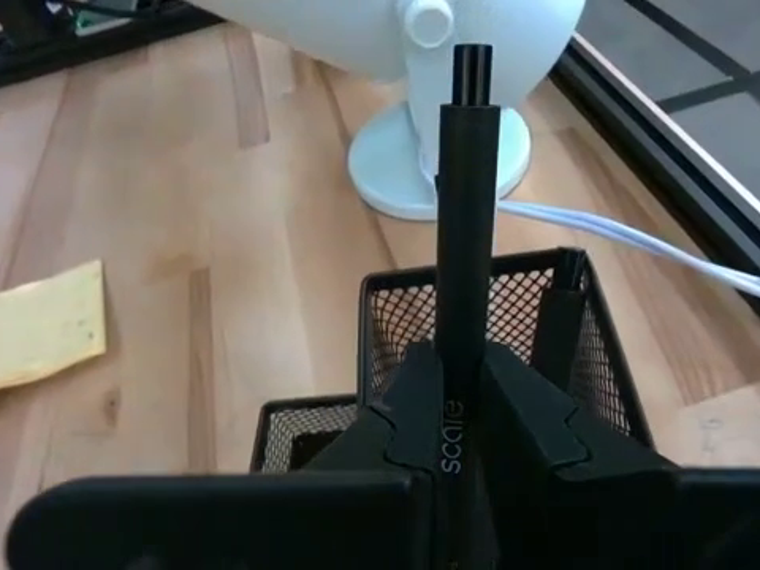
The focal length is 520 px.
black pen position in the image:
<461, 238>
